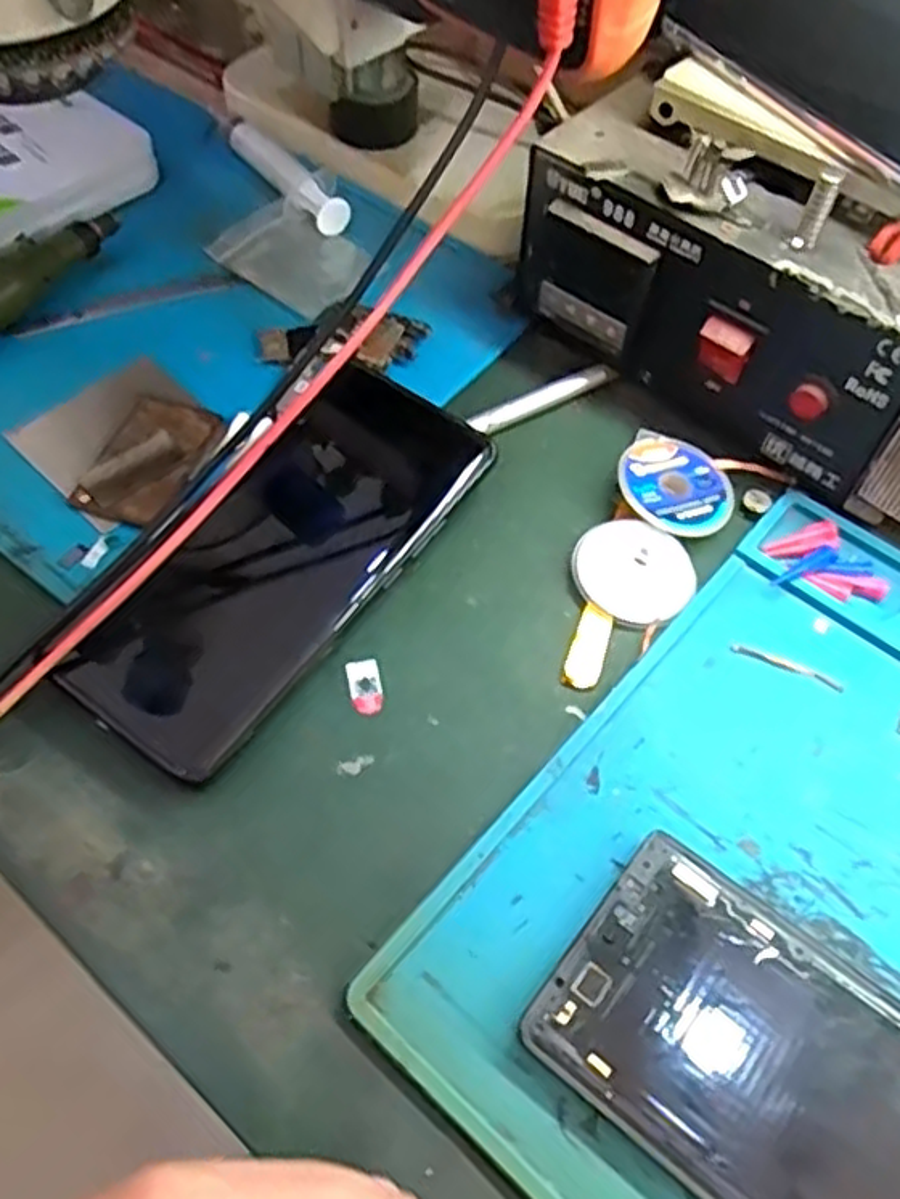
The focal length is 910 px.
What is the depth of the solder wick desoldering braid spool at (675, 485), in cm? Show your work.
Opposite edges: (617, 485), (732, 485)
Real size ≈ 4.4 cm
Apparent size = 732 − 617 = 115 px
Depth = focal length × real size ÷ apparent size = 910 × 4.4 ÷ 115 = 34.8 cm
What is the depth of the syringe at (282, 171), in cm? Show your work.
Opposite edges: (233, 122), (346, 229)
Real size ≈ 7.6 cm
Apparent size = √((346 − 233)² + (229 − 122)²) = 156 px
Depth = focal length × real size ÷ apparent size = 910 × 7.6 ÷ 156 = 44.3 cm
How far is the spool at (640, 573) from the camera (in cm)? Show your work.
Opposite edges: (571, 573), (696, 574)
Real size ≈ 4.5 cm
Apparent size = √((696 − 571)² + (574 − 573)²) = 125 px
Depth = focal length × real size ÷ apparent size = 910 × 4.5 ÷ 125 = 32.8 cm
